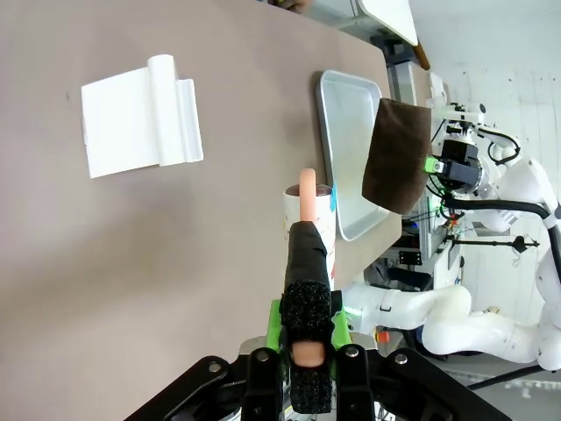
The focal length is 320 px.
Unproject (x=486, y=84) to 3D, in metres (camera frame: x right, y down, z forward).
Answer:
(2.084, -1.318, 2.550)

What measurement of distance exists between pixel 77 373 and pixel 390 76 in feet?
11.187

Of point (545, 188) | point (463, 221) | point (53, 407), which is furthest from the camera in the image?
point (463, 221)

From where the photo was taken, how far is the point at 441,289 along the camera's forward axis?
83.4 cm

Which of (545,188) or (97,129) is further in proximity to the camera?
(545,188)

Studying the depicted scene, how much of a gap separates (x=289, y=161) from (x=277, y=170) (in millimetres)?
36

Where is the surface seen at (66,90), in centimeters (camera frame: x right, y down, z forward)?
(-22.8, -13.2, 26.6)

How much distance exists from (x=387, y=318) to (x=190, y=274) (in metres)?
0.638

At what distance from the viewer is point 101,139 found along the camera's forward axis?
28.9 cm

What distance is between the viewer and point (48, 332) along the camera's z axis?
0.846 ft

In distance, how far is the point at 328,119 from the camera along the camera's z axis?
62.8 cm

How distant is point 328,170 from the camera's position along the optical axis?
618 mm

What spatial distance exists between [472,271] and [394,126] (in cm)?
336.9

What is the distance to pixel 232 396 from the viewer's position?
0.311ft

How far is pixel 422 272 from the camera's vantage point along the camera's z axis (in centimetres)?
195.7

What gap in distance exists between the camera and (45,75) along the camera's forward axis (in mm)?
244

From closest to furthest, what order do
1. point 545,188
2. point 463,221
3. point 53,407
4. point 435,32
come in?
1. point 53,407
2. point 545,188
3. point 463,221
4. point 435,32

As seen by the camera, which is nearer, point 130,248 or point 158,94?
point 158,94

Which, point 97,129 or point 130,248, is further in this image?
point 130,248

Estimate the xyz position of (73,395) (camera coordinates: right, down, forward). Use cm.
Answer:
(-24.0, 20.8, 27.0)

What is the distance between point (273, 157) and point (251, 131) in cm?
6.1

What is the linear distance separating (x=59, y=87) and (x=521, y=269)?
3750mm

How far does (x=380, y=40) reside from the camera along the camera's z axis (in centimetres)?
278.6
